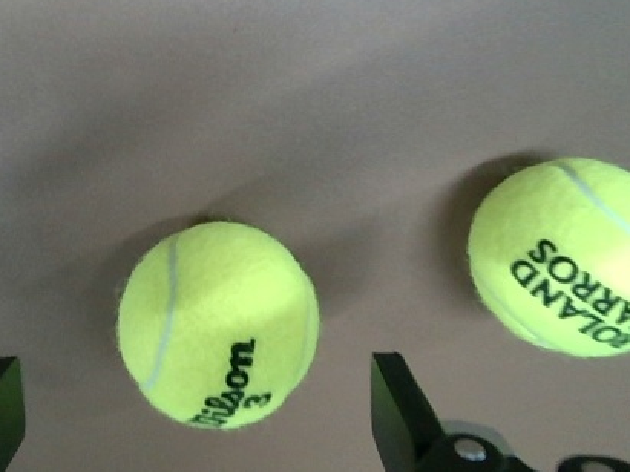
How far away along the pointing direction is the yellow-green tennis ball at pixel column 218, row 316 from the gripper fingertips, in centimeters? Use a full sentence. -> The forward offset of the yellow-green tennis ball at pixel column 218, row 316 from the gripper's fingertips along the gripper's pointing direction is 1.3cm.
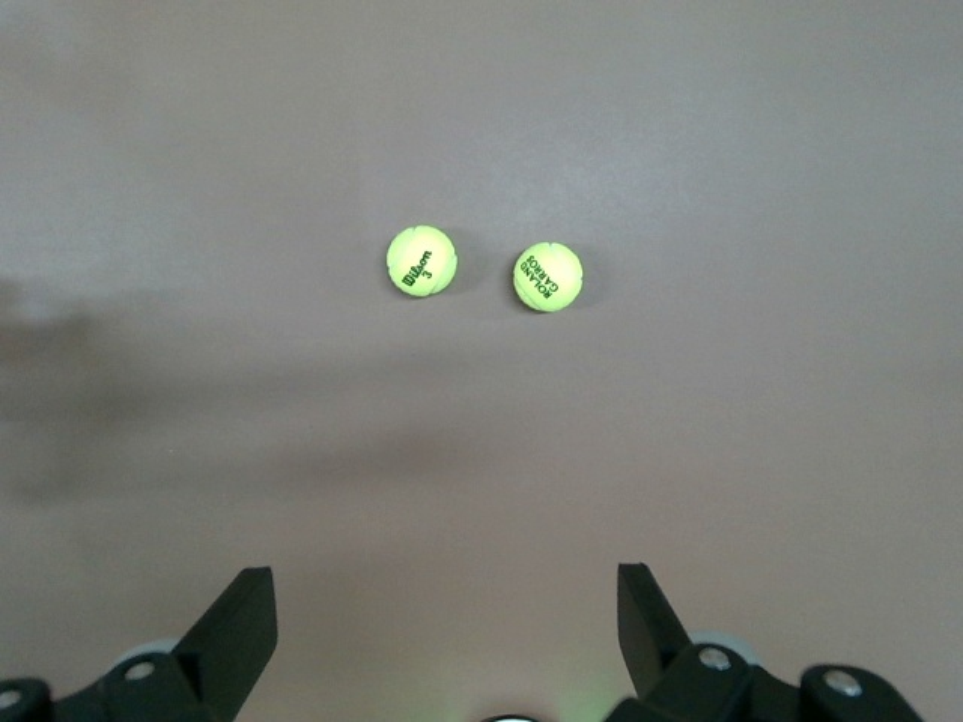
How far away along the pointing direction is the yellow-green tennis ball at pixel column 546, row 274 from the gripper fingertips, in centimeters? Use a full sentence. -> The forward offset of the yellow-green tennis ball at pixel column 546, row 274 from the gripper's fingertips along the gripper's pointing direction is 40.2cm.
